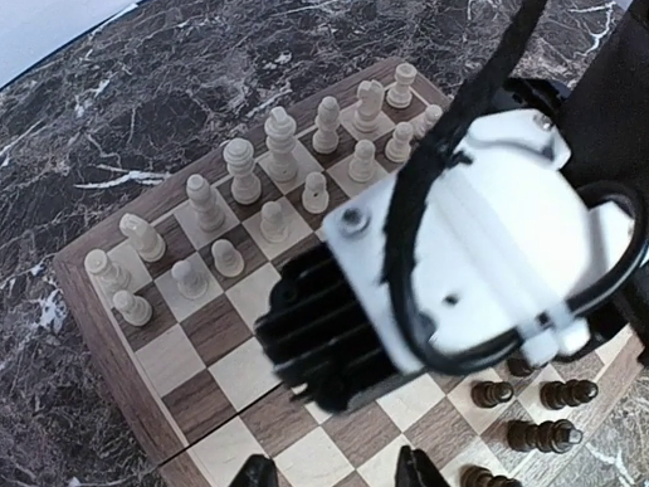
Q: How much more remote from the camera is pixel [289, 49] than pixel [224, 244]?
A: Around 4.9 inches.
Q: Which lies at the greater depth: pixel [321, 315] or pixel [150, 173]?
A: Pixel [150, 173].
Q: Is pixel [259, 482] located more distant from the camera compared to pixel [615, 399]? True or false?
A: False.
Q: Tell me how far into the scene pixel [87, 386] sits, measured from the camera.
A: Around 9.0 inches.
